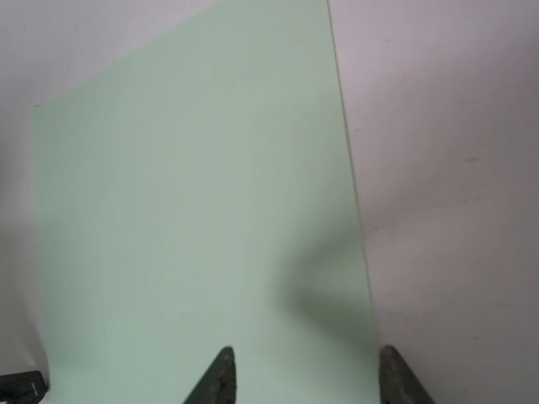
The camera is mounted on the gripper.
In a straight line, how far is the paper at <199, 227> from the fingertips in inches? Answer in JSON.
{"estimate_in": 2.6}
